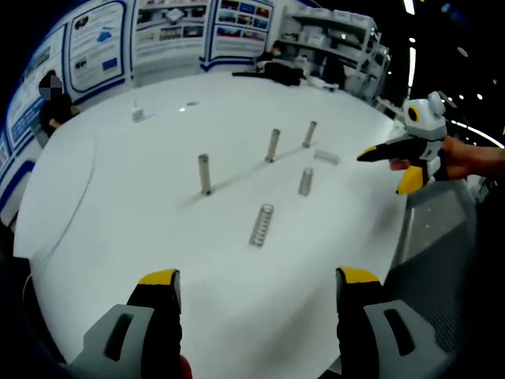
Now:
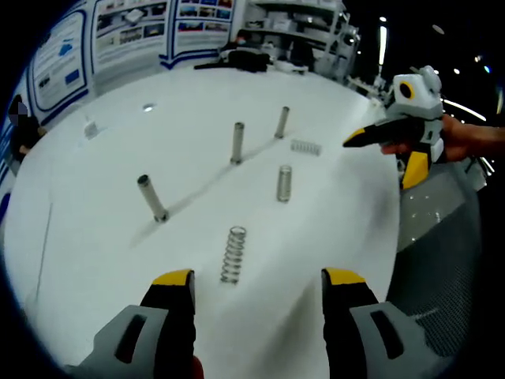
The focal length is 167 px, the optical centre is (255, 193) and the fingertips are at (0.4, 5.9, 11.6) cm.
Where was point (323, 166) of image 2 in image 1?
[339, 174]
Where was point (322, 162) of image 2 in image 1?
[339, 170]
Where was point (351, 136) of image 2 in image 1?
[364, 152]
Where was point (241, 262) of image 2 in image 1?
[266, 233]
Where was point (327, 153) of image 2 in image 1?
[343, 164]
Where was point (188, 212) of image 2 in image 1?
[229, 191]
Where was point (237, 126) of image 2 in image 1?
[274, 132]
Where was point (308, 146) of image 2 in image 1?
[328, 156]
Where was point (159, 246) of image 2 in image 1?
[202, 213]
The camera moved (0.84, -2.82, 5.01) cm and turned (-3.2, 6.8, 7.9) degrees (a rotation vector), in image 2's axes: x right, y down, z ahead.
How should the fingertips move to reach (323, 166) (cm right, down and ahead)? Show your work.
Same point in image 1: (339, 174)
Lens distortion: too large to triangulate
Depth ~ 25.2 cm
Right of the camera ~ 10.9 cm
Down from the camera ~ -4.3 cm
Offset = (right, down, depth) - fingertips = (10.9, -4.3, 25.2) - (0.4, 5.9, 11.6) = (10.5, -10.2, 13.6) cm
If I closed now, would that point be between the fingertips? no
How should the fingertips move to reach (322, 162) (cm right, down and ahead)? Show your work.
Same point in image 1: (339, 170)
Lens distortion: too large to triangulate
Depth ~ 25.9 cm
Right of the camera ~ 11.1 cm
Down from the camera ~ -5.1 cm
Offset = (right, down, depth) - fingertips = (11.1, -5.1, 25.9) - (0.4, 5.9, 11.6) = (10.7, -11.0, 14.3) cm
If I closed now, would that point be between the fingertips? no
